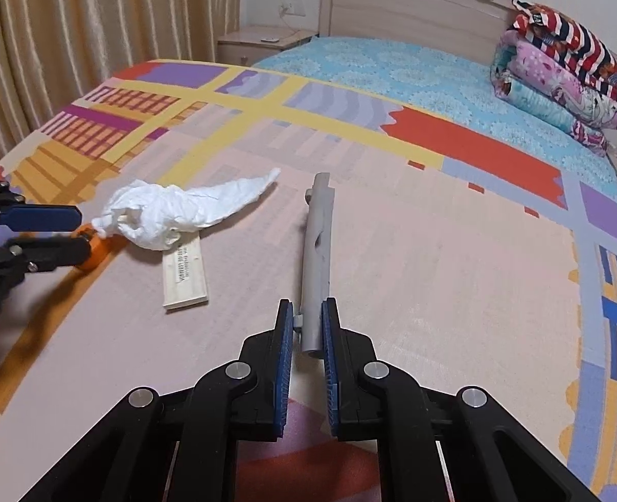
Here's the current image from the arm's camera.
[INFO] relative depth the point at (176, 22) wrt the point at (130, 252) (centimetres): 106.5
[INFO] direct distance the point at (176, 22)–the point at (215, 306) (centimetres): 177.2
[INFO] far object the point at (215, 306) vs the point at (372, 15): point at (372, 15)
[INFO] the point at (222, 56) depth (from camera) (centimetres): 157.9
